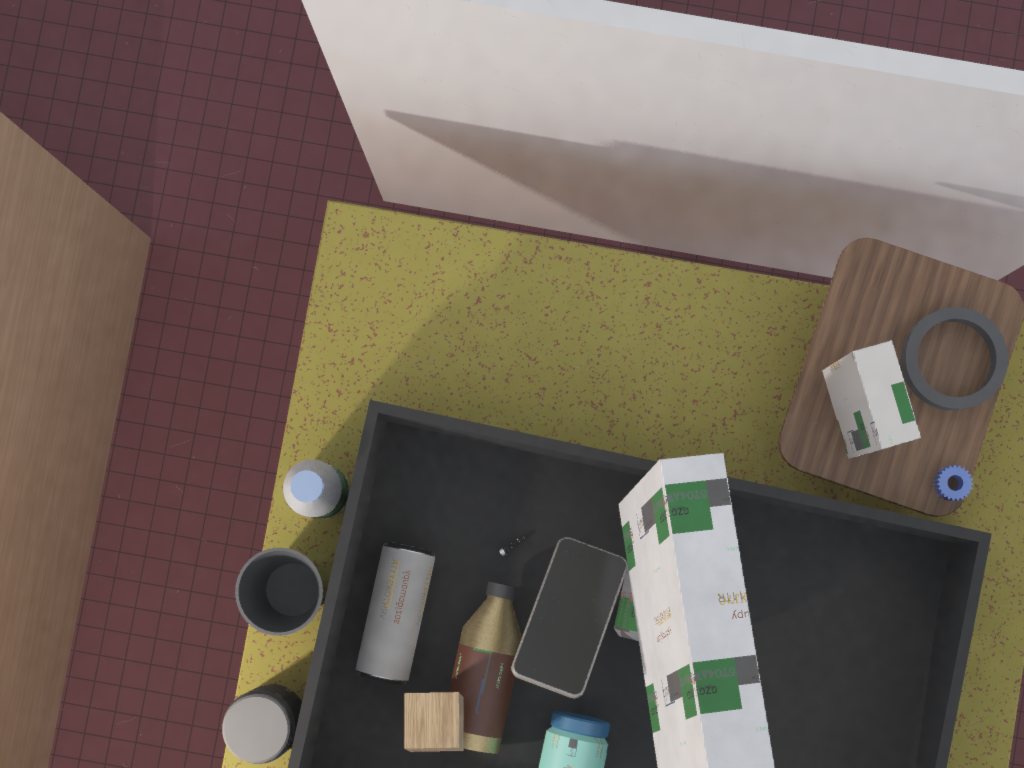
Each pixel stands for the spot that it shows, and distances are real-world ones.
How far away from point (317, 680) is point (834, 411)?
56.0cm

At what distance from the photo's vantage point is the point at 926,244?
7.219 feet

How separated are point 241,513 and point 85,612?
0.244 m

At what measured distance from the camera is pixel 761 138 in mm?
1831

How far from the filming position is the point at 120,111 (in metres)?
2.562

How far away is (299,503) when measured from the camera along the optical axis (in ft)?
5.852

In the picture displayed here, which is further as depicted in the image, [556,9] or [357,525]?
[357,525]

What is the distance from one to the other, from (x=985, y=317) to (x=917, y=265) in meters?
0.084

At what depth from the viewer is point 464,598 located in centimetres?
188.9

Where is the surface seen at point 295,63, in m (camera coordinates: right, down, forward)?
(-0.295, -0.436, 2.566)

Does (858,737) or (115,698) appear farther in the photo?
(115,698)

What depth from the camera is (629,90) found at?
5.700 ft

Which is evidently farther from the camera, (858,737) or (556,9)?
(858,737)

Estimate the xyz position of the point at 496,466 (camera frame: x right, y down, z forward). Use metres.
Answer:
(-0.016, 0.083, 1.900)

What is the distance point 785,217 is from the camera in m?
2.188

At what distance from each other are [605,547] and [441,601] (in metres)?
0.173

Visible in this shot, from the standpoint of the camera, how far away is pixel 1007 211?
6.423ft
